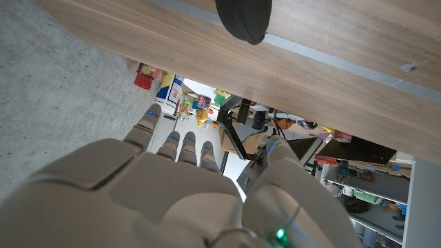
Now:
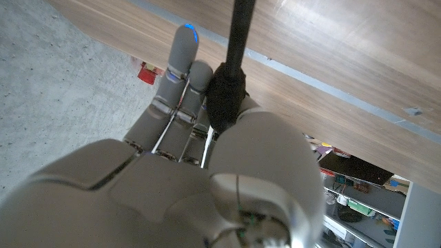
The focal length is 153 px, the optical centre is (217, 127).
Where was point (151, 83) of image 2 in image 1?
[148, 88]
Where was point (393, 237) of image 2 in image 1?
[402, 222]
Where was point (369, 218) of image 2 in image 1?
[377, 206]
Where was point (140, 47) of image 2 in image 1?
[136, 45]
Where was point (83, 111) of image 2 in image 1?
[82, 119]
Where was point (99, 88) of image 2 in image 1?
[97, 95]
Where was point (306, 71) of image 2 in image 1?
[301, 41]
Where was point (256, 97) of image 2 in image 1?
[254, 82]
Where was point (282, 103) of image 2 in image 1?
[280, 85]
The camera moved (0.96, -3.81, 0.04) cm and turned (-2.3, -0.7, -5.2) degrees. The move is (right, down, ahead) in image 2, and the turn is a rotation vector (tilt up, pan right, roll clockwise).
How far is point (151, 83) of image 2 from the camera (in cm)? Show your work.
Match in image 1: (148, 88)
Lens distortion: small
With the camera's turn undone = (148, 88) rotated by (2.3, 0.7, 5.2) degrees = (154, 76)
Shift in y = 76 - 83 = -7 px, too small to triangulate
Estimated depth ≈ 74.9 cm
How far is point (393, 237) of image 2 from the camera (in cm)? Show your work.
Match in image 1: (402, 222)
Lens distortion: small, but non-square pixels can throw off triangulation
Estimated depth ≈ 143.4 cm
